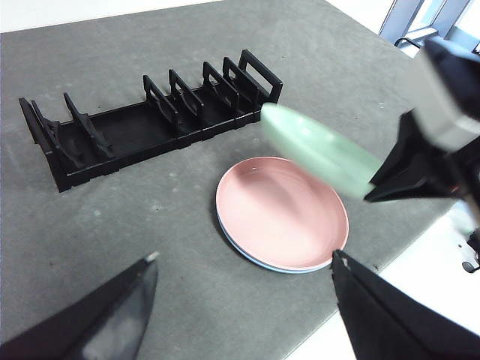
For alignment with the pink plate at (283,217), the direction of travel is right.
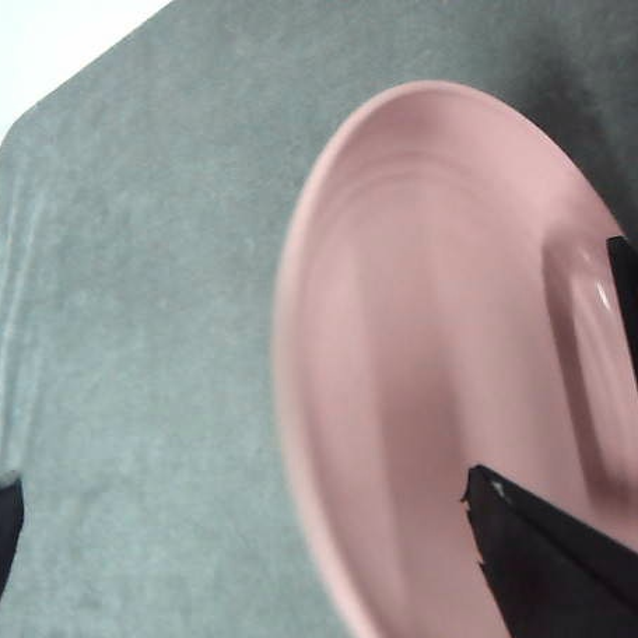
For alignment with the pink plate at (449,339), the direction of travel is right.
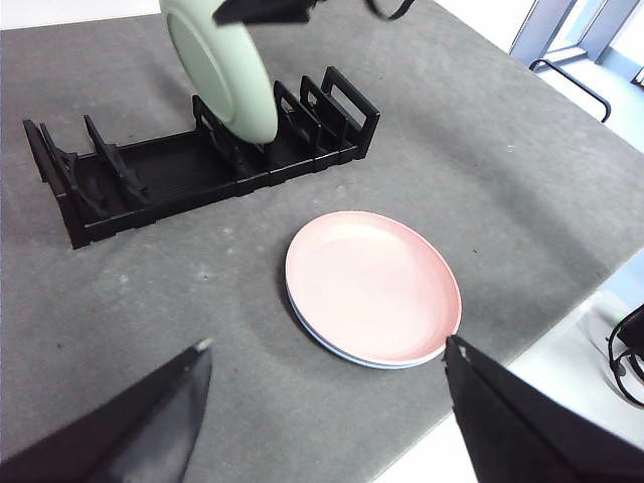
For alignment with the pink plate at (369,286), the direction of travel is right.
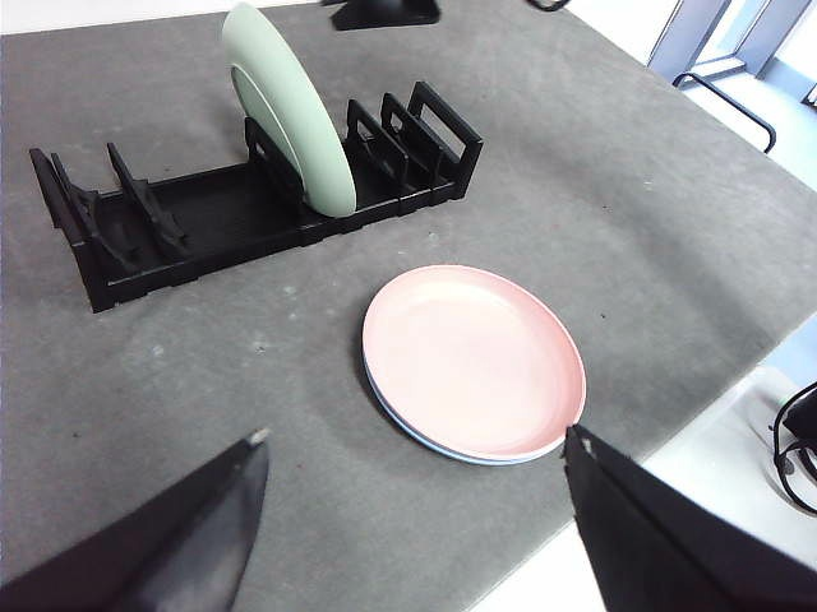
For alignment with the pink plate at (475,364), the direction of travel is right.
